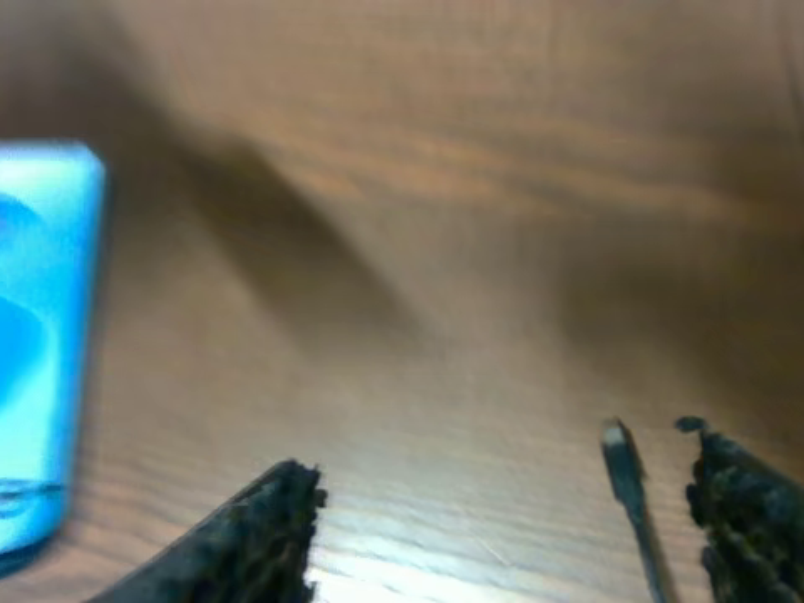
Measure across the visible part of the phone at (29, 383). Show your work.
True size: about 20.8 cm
Endpoints: (29, 144), (29, 560)
Size in pixels = 560 - 144 = 416 px
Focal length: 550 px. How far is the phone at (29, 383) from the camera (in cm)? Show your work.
Depth = focal length * true size / size in pixels = 550 * 20.8 / 416 = 27.5 cm
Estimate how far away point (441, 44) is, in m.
0.276
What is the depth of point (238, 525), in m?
0.068
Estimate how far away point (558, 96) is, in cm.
26.4
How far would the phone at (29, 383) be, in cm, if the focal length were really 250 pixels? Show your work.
Depth = focal length * true size / size in pixels = 250 * 20.8 / 416 = 12.5 cm
